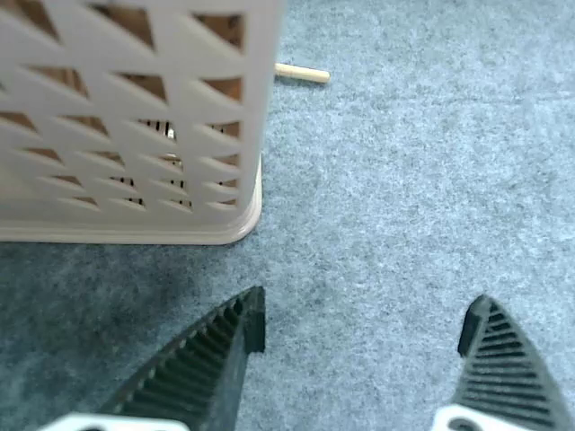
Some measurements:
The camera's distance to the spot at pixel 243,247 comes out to 17.1 centimetres.
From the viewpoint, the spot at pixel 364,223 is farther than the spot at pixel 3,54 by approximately 11.3 centimetres.
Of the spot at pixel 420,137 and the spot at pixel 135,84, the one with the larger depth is the spot at pixel 420,137.
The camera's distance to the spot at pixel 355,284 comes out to 17.4 centimetres.
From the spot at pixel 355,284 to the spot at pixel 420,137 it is 8.7 centimetres.
